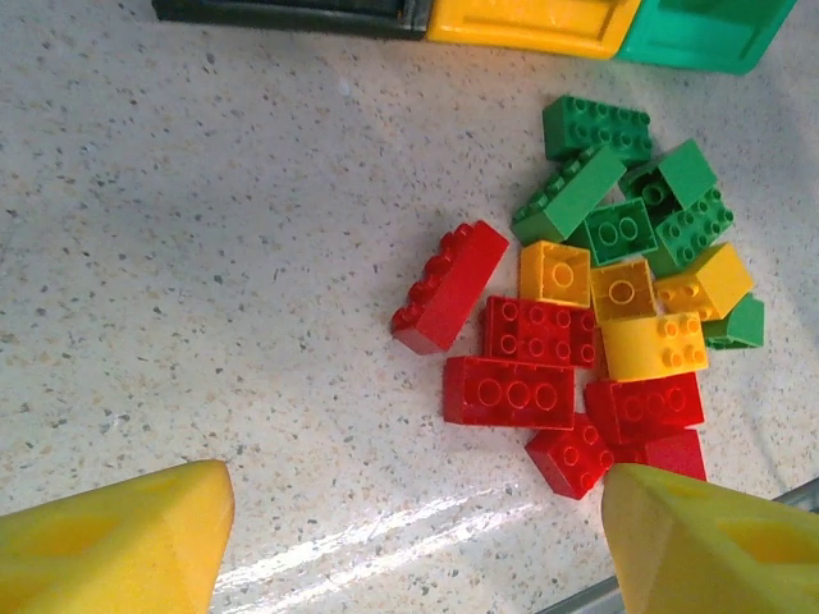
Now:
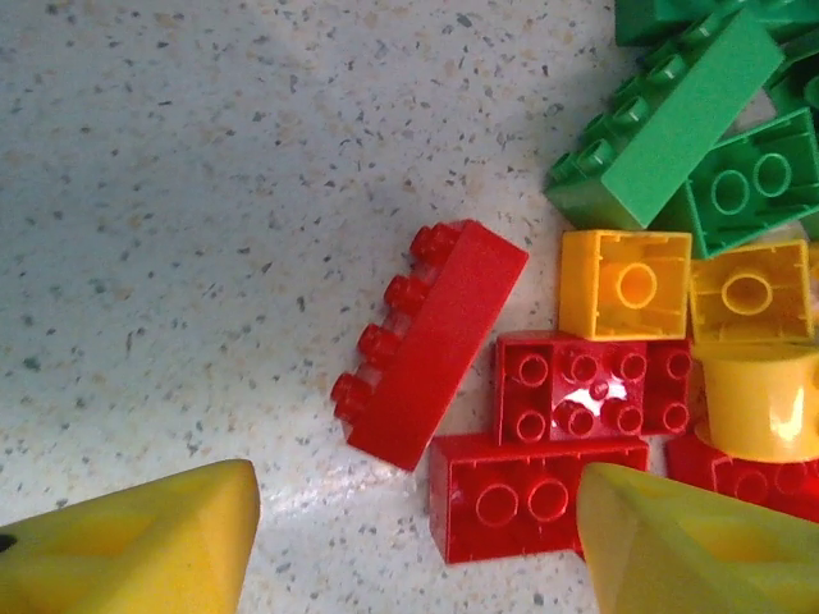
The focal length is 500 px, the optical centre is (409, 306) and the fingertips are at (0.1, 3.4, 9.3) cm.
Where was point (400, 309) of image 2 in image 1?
[435, 271]
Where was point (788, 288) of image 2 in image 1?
[642, 290]
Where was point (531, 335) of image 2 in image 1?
[506, 297]
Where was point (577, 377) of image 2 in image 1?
[533, 319]
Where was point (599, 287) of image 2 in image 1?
[543, 271]
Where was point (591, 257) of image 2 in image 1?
[539, 255]
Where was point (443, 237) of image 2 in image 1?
[463, 230]
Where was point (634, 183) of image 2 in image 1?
[559, 216]
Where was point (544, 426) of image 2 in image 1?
[516, 345]
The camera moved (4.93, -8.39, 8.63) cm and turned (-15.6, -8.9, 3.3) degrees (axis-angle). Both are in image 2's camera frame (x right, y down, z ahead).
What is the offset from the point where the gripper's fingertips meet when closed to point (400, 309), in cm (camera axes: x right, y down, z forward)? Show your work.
Match in image 1: (435, 271)
Lens distortion: small
Corrected for the turn = (435, 271) rotated by (15.6, 8.9, -3.3) degrees = (512, 121)
Shift in y = 121 - 309 = -188 px
Pixels from centre = 121 - 306 = -185 px
Depth = (focal length * move down - pixels from centre * move ahead) / shift = (500 * (-8.39) - (-185) * 8.63) / (-188) = (-4195 - (-1596.55)) / (-188) = -2598.45 / (-188) = 13.8 cm
Right of the camera = (x - centre x) * depth / focal length = (400 - 409) * 13.8 / 500 = -0.2 cm
Down from the camera = (y - centre y) * depth / focal length = (309 - 306) * 13.8 / 500 = 0.1 cm
Offset = (right, down, depth) - fingertips = (-0.2, 0.1, 13.8) - (0.1, 3.4, 9.3) = (-0.3, -3.3, 4.5) cm
Between the fingers? no
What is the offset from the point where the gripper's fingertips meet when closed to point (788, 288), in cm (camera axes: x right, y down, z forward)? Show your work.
Match in image 1: (642, 290)
Lens distortion: small
Corrected for the turn = (642, 290) rotated by (15.6, 8.9, -3.3) degrees = (756, 122)
Shift in y = 122 - 288 = -166 px
Pixels from centre = 122 - 306 = -184 px
Depth = (focal length * move down - pixels from centre * move ahead) / shift = (500 * (-8.39) - (-184) * 8.63) / (-166) = (-4195 - (-1587.92)) / (-166) = -2607.08 / (-166) = 15.7 cm
Right of the camera ~ 12.1 cm
Down from the camera ~ -0.6 cm
Offset = (right, down, depth) - fingertips = (12.1, -0.6, 15.7) - (0.1, 3.4, 9.3) = (12.0, -4.0, 6.4) cm
Between the fingers? no
